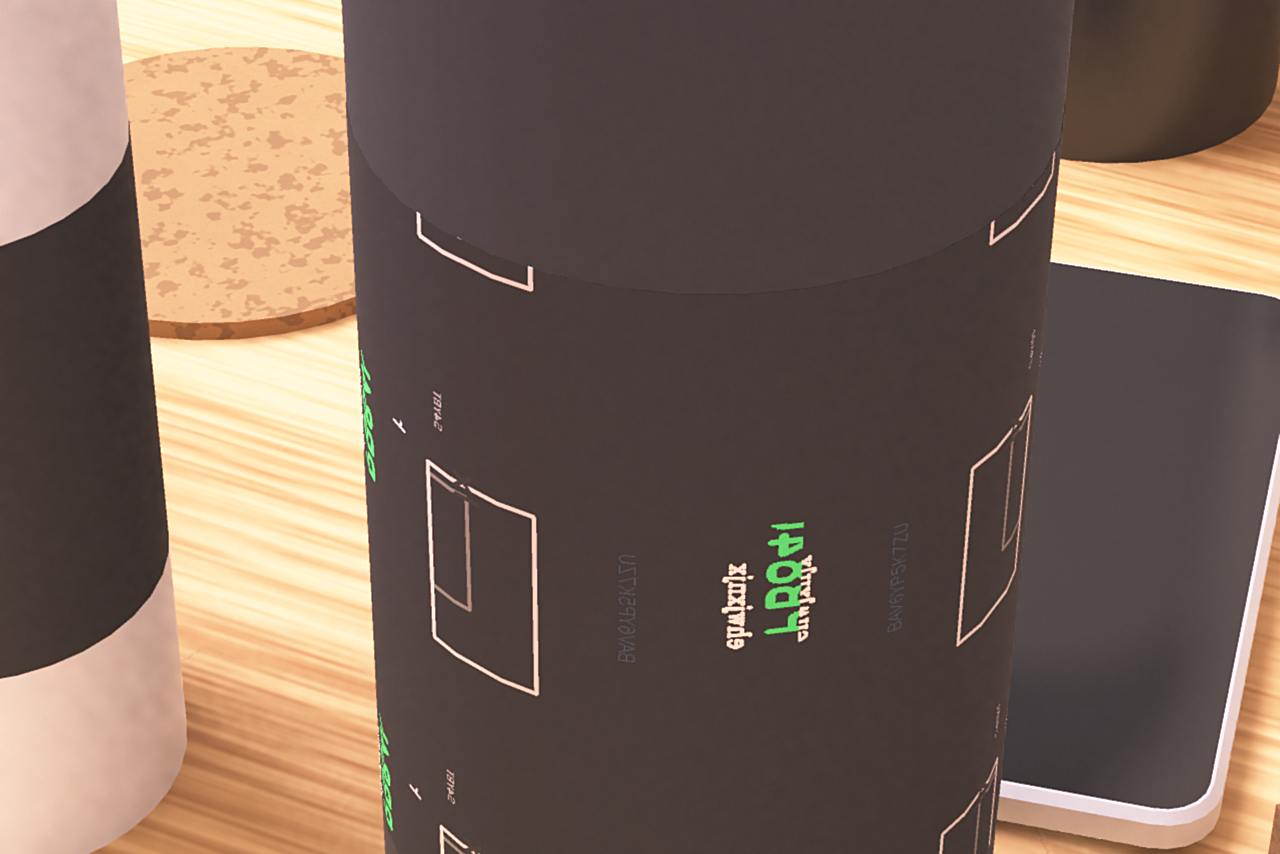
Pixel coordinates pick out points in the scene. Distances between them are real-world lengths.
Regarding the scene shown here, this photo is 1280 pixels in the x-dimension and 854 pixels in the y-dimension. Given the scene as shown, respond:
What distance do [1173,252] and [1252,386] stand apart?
0.055m

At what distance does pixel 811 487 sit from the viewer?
0.415 m

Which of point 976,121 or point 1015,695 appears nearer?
point 976,121

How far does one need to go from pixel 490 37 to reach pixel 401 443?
6.9 centimetres

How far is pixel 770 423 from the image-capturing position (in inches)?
16.05

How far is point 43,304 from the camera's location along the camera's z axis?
0.482m

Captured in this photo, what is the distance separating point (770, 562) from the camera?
1.380 feet

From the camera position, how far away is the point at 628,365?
0.403 metres

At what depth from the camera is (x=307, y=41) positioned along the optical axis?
0.736 metres

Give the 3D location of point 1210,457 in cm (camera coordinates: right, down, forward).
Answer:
(10.0, 0.5, 61.2)

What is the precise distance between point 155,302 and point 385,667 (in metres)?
0.201

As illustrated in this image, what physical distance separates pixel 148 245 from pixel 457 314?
268 mm

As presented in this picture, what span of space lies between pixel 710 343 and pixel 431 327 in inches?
1.45

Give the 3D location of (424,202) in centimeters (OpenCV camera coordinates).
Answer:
(-2.5, -2.6, 40.6)

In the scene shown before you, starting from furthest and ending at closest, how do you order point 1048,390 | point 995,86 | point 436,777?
point 1048,390
point 436,777
point 995,86

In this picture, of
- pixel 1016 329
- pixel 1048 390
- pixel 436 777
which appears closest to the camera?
pixel 1016 329

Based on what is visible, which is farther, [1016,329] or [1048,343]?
[1048,343]

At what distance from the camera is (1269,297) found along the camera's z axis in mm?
650

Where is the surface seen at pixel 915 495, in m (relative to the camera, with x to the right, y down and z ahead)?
(0.033, 0.008, 0.424)

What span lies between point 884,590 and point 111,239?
0.422 ft

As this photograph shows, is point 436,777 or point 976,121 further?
point 436,777

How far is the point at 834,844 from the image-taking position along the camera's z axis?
45.3cm

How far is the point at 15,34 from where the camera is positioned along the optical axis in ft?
1.509
